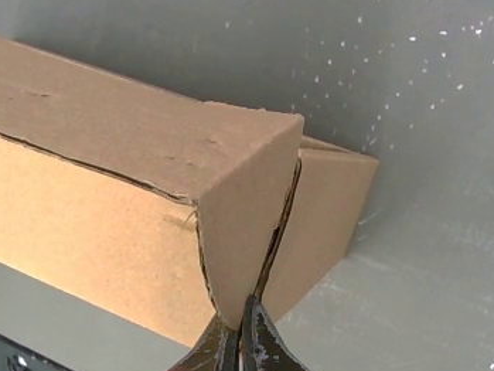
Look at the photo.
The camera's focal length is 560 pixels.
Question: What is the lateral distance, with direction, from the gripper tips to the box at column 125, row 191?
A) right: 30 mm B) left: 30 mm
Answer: B

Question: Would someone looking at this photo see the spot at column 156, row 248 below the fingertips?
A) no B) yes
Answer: A

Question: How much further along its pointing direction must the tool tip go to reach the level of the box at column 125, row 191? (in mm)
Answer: 22 mm

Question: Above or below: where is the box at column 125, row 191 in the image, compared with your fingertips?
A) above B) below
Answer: A

